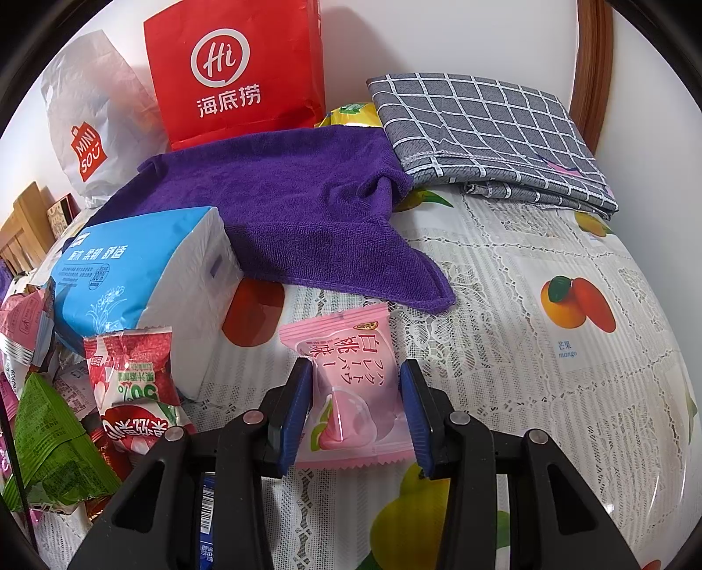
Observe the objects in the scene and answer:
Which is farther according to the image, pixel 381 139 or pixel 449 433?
pixel 381 139

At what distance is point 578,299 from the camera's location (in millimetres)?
150

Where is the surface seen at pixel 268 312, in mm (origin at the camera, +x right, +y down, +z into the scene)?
(-50, 8, 148)

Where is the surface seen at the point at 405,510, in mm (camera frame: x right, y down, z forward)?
(20, 86, 84)

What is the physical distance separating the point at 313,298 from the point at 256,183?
0.553 ft

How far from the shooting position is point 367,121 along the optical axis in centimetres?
27.2

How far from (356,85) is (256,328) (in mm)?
396

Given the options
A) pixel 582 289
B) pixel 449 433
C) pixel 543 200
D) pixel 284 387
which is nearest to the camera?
pixel 449 433

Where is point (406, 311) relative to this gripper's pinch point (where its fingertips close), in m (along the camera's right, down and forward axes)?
(0.027, -0.029, 0.019)

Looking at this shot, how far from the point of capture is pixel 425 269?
5.66 inches

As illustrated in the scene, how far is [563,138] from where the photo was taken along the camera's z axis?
0.860 feet

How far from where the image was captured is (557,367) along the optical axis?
0.394 feet

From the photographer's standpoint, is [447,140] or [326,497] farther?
[447,140]

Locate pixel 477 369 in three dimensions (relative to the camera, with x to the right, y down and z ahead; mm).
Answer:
(61, 36, 124)

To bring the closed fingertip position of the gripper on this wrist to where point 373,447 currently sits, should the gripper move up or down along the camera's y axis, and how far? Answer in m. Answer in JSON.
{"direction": "down", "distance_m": 0.021}

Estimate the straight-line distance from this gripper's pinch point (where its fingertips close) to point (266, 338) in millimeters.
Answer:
52

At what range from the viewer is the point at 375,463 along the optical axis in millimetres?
96

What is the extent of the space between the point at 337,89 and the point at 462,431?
1.485 feet

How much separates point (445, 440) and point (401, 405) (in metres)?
0.036

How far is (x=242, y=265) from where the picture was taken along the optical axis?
158 millimetres

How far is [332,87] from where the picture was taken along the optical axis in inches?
12.83

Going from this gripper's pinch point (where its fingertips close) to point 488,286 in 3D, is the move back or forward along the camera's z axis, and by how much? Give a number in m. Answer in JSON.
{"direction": "forward", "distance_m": 0.030}

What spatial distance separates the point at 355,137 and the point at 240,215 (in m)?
0.155

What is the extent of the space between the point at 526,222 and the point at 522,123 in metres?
0.200

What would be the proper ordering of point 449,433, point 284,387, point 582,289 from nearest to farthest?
point 449,433, point 284,387, point 582,289

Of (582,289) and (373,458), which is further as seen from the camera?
(582,289)

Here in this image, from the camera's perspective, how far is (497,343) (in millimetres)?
133
